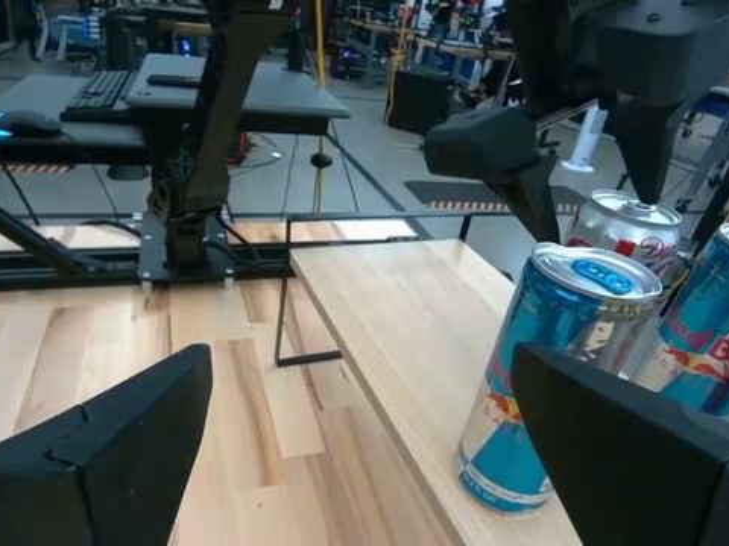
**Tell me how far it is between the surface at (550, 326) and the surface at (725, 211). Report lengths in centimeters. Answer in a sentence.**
Between the surface at (550, 326) and the surface at (725, 211), the distance is 342 cm.

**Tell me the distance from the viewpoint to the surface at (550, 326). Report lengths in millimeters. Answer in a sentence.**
The range from the camera to the surface at (550, 326) is 212 mm.

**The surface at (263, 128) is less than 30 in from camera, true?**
No.

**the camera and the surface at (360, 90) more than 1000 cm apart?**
No.

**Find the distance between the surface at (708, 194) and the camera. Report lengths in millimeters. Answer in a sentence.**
The surface at (708, 194) is at a depth of 3595 mm.

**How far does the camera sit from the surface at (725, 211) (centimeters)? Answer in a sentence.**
The surface at (725, 211) appears at a camera distance of 298 cm.

